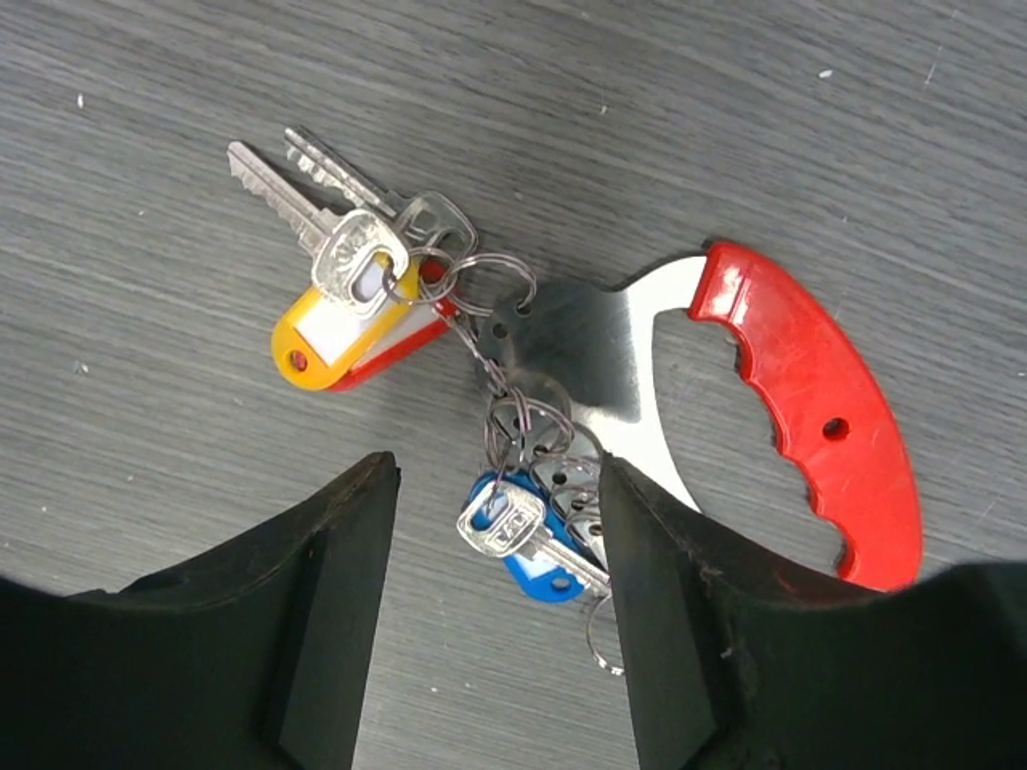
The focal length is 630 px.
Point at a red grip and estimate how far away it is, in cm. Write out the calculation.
Location: (836, 425)
Endpoints: (776, 434), (872, 378)
Apparent size = √((872 - 776)² + (434 - 378)²) = 111 px
Actual size ≈ 2.8 cm
Depth = focal length · actual size / apparent size = 630 · 2.8 / 111 = 15.9 cm
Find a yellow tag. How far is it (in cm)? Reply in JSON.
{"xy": [318, 337], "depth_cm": 16.2}
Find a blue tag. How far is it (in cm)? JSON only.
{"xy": [539, 576], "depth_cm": 19.1}
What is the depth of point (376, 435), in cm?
17.8
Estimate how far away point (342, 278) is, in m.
0.156
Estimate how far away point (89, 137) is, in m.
0.153
